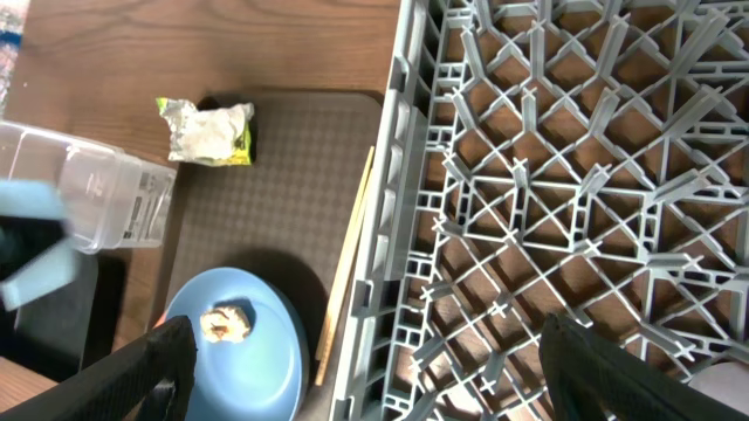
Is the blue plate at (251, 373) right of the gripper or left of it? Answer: left
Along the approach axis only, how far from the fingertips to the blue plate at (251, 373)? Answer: 252 millimeters
